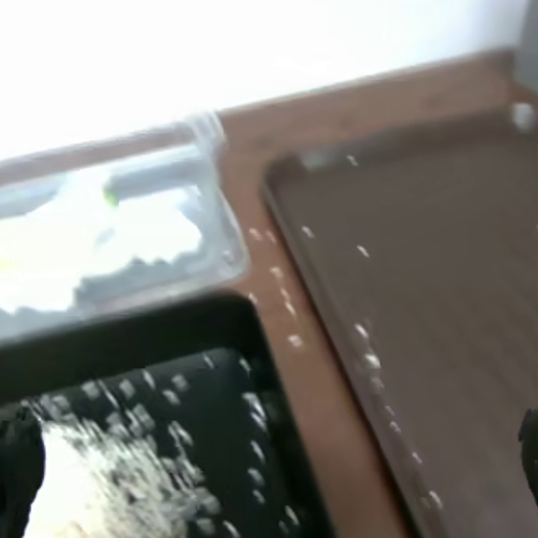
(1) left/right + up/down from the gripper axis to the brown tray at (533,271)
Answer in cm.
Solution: Right: 16.6cm, down: 9.5cm.
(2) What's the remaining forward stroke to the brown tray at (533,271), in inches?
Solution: 9.1in.
